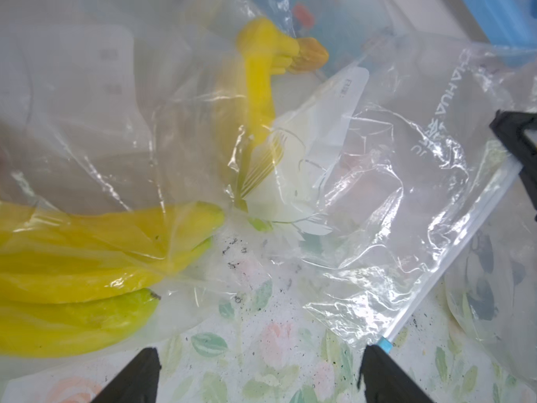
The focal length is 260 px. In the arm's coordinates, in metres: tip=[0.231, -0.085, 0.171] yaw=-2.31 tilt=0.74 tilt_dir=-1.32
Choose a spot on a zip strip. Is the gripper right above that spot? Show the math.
Zip strip: at (457, 250)
Going straight down, the gripper lands at: (185, 296)
Error right in the picture ≈ 0.175 m
Error up in the picture ≈ 0.037 m
Picture right, in the arm's axes = (cos(yaw), sin(yaw)) = (cos(-2.31), sin(-2.31)) = (-0.674, -0.739)
Picture up, in the arm's axes = (-sin(yaw), cos(yaw)) = (0.739, -0.674)
Move = error right · picture right + error up · picture up = 0.175 · (-0.674, -0.739) + 0.037 · (0.739, -0.674) = (-0.091, -0.154) m
Goal = tip + move = (0.231, -0.085) + (-0.091, -0.154) = (0.140, -0.239) m
Length of the move = √((-0.091)² + (-0.154)²) = 0.179 m
Lined up (within 0.02 m)? 0.179 ≥ 0.02, so no
